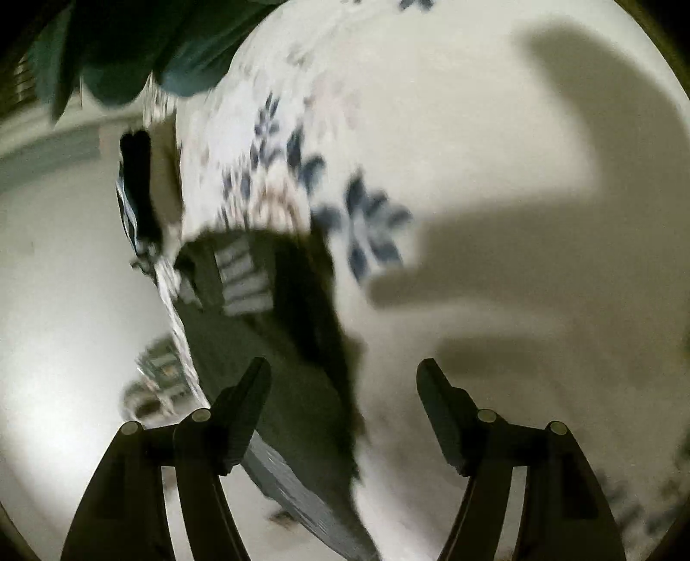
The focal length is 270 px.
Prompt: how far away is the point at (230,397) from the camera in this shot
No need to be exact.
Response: Roughly 0.08 meters.

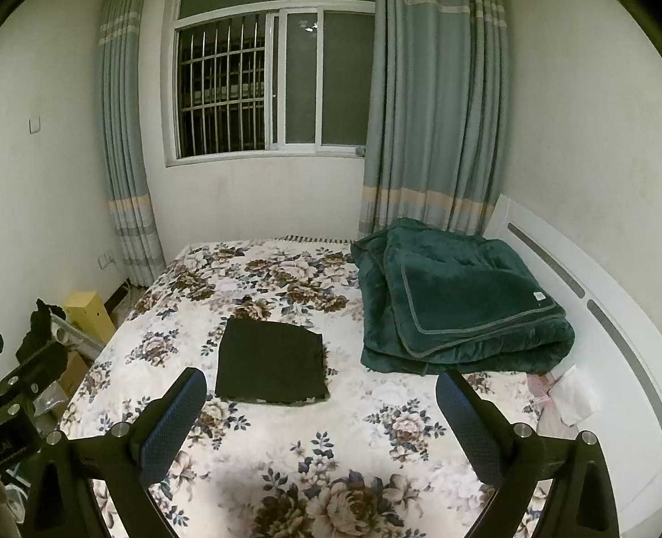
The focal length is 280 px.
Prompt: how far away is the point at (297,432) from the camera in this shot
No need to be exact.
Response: Roughly 0.65 meters.

